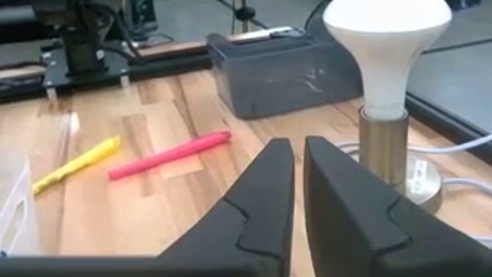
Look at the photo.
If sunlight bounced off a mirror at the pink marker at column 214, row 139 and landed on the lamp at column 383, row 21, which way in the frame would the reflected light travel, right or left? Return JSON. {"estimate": "right"}
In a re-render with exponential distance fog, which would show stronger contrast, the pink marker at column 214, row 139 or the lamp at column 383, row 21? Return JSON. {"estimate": "the lamp"}
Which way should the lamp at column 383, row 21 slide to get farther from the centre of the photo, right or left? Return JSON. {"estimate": "right"}
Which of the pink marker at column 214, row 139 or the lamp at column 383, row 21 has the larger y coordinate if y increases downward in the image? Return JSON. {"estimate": "the pink marker"}
